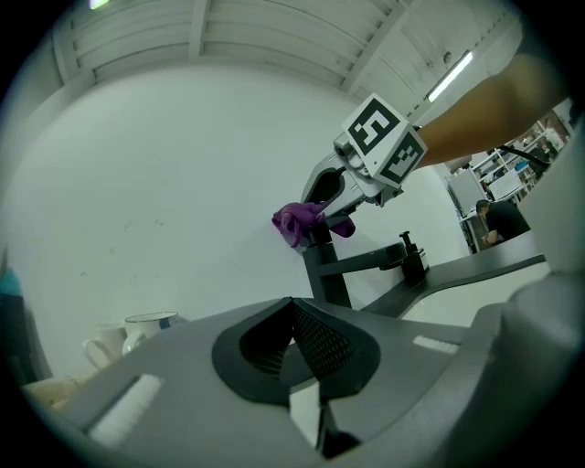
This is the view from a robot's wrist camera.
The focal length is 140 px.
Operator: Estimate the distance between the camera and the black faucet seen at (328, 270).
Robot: approximately 7.3 inches
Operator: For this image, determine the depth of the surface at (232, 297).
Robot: approximately 8.0 inches
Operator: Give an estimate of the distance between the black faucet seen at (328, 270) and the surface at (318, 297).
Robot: approximately 2.0 inches
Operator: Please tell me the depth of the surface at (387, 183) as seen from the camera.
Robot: approximately 5.1 inches
